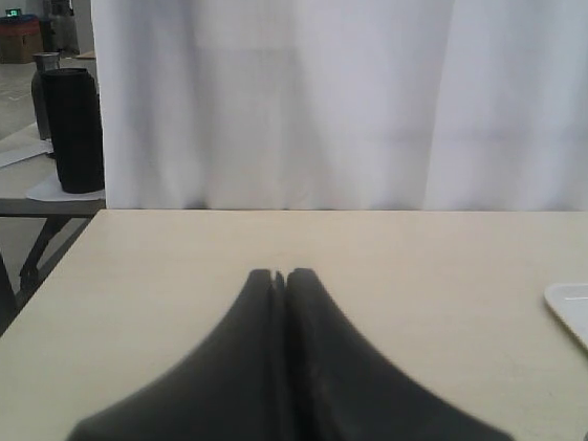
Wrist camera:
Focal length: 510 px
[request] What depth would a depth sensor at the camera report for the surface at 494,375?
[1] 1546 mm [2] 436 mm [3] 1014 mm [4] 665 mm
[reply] [2]
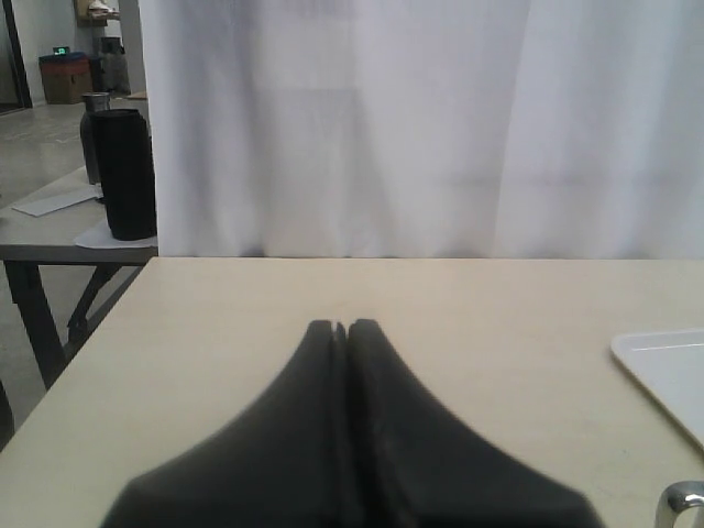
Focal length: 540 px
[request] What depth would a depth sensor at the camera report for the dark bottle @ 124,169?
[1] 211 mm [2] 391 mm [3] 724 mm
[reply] [3]
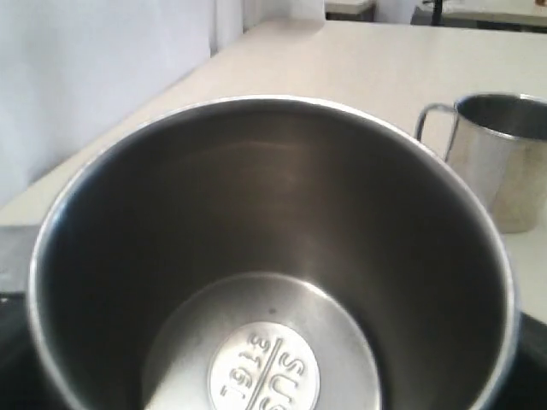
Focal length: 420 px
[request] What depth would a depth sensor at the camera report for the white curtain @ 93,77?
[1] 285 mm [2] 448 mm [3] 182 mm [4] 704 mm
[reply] [2]
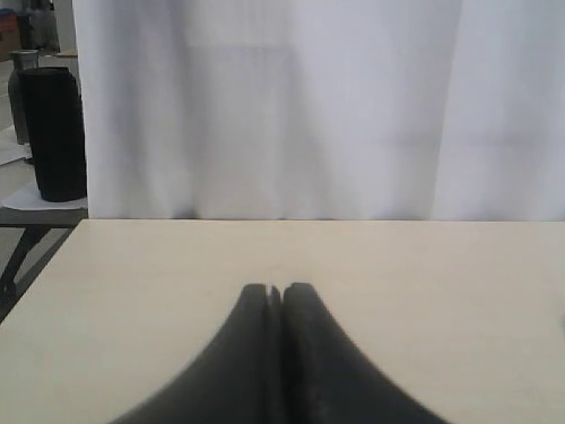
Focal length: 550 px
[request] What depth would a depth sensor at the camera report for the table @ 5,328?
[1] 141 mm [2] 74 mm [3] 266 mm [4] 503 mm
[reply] [4]
